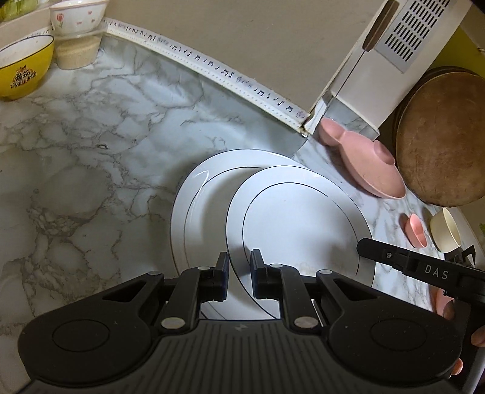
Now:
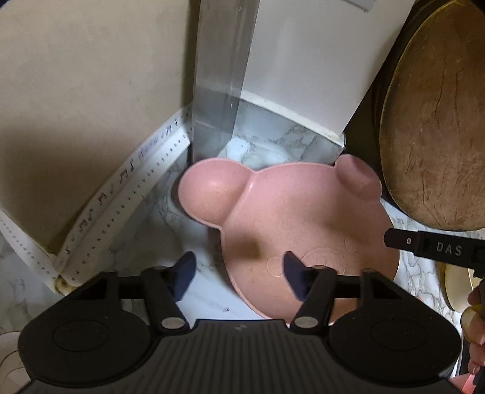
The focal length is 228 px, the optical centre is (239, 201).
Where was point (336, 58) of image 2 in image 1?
[384, 90]
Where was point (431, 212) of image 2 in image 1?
[420, 184]
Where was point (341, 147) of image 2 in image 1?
[378, 134]
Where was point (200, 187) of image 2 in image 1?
[326, 127]
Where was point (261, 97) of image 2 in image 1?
[344, 99]
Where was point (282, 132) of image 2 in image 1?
[350, 120]
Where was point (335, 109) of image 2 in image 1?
[378, 114]
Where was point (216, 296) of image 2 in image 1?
[336, 174]
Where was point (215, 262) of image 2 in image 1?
[332, 161]
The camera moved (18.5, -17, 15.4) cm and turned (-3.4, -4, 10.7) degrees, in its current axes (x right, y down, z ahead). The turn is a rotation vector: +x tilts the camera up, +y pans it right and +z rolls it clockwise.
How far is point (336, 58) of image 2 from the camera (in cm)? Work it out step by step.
Match in image 1: (384, 90)
Lens distortion: too large to triangulate
Estimated depth ≈ 17.0 cm
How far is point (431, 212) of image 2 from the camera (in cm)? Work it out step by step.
Match in image 1: (420, 184)
Lens distortion: too large to triangulate
Estimated depth ≈ 24.8 cm
